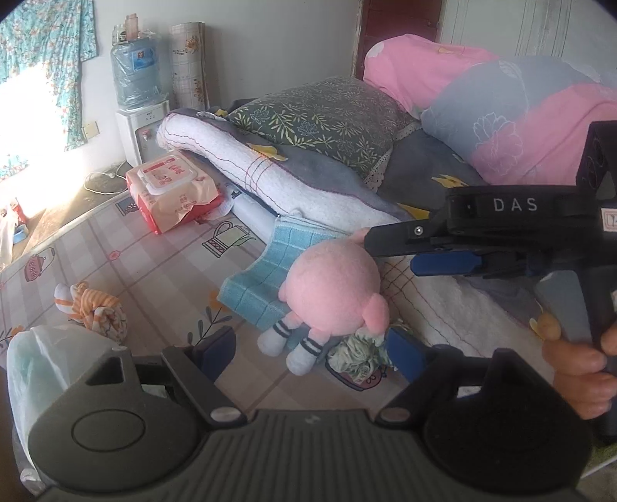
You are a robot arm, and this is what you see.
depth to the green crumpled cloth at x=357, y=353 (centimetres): 23.4
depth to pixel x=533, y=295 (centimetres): 27.5
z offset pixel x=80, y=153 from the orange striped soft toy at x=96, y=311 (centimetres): 93.4
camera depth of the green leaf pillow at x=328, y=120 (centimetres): 43.5
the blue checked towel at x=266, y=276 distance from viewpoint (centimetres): 31.7
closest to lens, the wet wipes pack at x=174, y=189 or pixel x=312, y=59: wet wipes pack at x=174, y=189
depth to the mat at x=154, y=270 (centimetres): 32.7
